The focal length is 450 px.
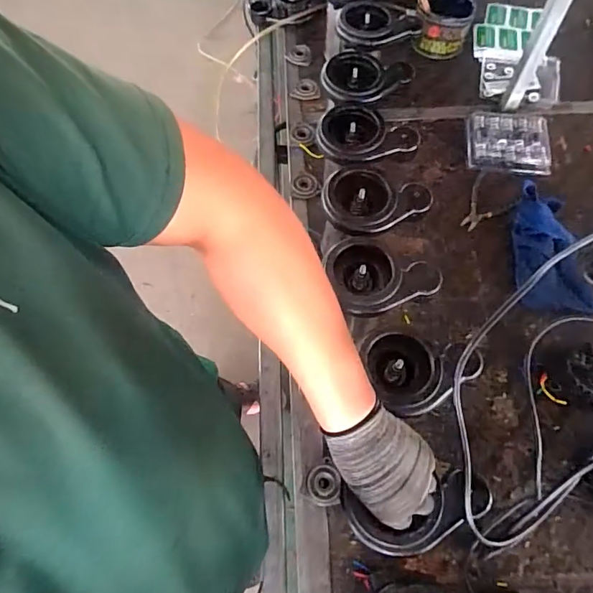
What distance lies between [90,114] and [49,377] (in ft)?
0.491

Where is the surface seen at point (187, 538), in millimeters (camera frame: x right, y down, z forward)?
(-82, 181, 337)

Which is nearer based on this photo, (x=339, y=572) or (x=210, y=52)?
(x=339, y=572)

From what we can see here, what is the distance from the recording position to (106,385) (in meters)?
0.256

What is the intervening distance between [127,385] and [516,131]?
3.231ft

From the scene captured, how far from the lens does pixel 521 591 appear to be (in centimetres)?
64.2

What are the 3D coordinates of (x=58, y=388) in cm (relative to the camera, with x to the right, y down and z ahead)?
(-12.2, 4.7, 23.2)

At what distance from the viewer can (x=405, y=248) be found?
888mm

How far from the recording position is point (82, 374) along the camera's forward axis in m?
0.244

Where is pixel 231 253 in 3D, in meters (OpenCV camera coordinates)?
(-0.053, -0.036, 0.370)

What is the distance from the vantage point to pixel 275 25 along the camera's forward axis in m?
1.123

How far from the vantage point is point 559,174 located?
0.977 m

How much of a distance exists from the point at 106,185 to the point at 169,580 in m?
0.279

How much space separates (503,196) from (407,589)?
0.709 meters

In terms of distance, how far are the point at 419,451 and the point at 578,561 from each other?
410 mm

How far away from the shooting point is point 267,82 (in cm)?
111.2

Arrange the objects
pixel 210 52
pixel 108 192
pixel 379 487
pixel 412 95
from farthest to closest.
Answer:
1. pixel 210 52
2. pixel 412 95
3. pixel 379 487
4. pixel 108 192

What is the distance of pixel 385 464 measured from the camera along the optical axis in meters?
0.450

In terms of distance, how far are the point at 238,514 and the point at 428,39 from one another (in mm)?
1089

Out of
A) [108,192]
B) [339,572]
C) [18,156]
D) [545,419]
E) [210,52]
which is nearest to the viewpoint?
[18,156]

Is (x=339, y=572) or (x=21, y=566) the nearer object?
(x=21, y=566)

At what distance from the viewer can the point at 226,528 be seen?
1.260 feet

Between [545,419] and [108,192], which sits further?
[545,419]
